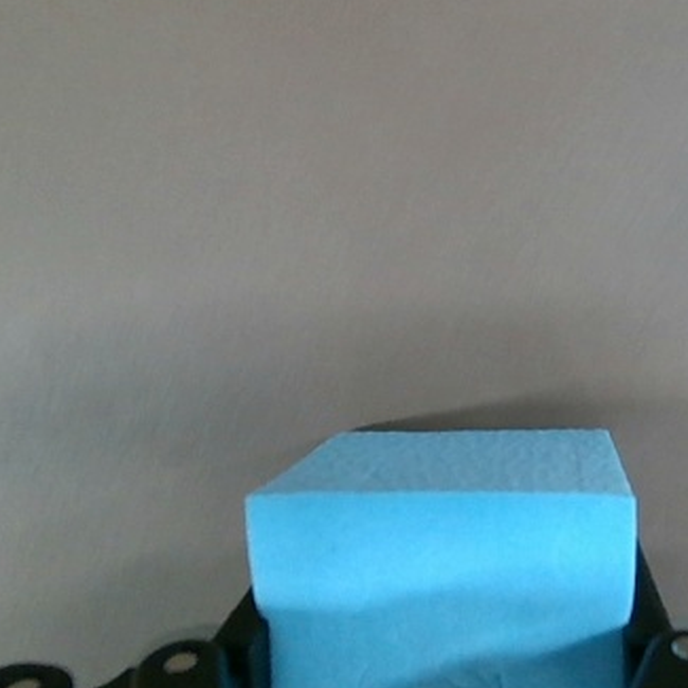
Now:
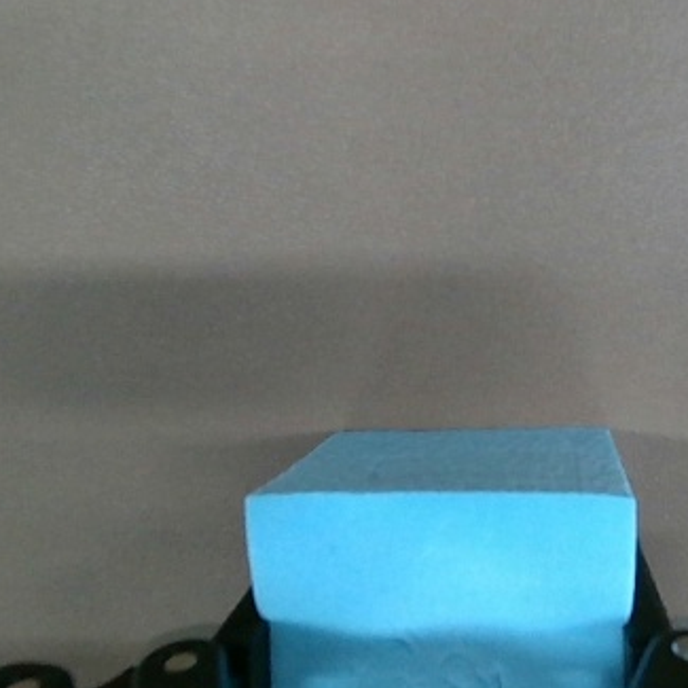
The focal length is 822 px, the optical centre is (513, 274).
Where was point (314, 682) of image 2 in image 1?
moved
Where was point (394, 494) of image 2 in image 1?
moved
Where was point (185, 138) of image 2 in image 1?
out of view
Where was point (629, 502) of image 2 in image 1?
moved
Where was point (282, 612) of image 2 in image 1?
moved
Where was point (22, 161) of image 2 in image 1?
out of view
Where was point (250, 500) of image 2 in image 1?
moved
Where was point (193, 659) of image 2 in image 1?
on the gripper
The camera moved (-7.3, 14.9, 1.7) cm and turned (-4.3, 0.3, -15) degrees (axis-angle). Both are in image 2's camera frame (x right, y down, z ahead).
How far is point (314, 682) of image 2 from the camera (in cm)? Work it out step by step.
Match in image 1: it moved, so can't triangulate
Depth ≈ 12.3 cm
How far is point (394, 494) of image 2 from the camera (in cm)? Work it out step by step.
Match in image 1: it moved, so can't triangulate
Depth ≈ 12.2 cm
